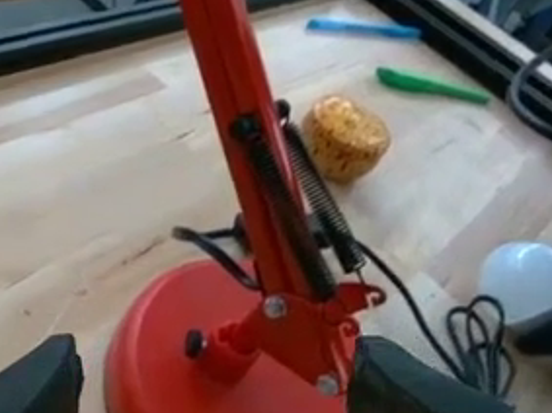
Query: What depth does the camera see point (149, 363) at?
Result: 0.284 metres
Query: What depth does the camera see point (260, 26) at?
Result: 0.621 metres
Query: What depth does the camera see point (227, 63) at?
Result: 0.226 metres
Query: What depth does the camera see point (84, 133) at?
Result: 0.411 metres
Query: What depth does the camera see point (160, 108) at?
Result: 0.466 metres
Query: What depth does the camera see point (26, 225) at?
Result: 0.337 metres
